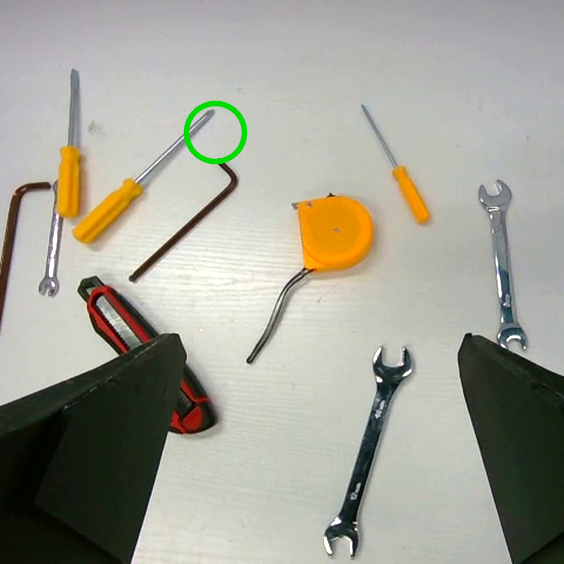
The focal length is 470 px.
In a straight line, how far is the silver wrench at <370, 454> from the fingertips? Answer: 20.4 cm.
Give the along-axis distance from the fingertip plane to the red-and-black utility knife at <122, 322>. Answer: 12.7 cm.
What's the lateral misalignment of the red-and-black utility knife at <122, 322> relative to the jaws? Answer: Left by 15.2 cm.
